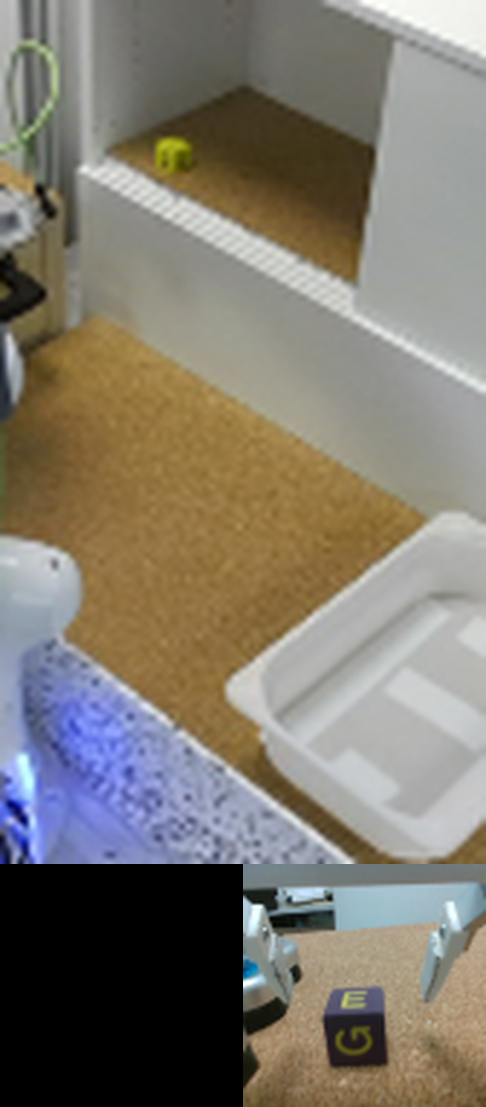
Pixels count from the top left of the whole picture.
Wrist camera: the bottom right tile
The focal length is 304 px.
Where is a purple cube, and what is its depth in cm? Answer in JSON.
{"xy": [357, 1024], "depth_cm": 16.9}
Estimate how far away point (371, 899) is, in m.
0.988
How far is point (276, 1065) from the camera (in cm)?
18.9
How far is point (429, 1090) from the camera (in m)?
0.159
